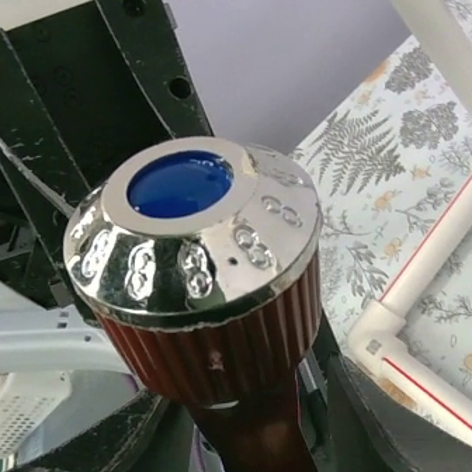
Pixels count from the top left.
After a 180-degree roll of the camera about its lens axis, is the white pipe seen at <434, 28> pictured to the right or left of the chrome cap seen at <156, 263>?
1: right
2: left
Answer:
2
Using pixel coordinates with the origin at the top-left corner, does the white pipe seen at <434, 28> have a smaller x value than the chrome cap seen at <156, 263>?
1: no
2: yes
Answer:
1
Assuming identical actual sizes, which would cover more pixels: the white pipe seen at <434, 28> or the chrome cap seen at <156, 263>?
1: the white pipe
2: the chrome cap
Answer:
2
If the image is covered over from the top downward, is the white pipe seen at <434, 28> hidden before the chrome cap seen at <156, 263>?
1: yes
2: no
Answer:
1
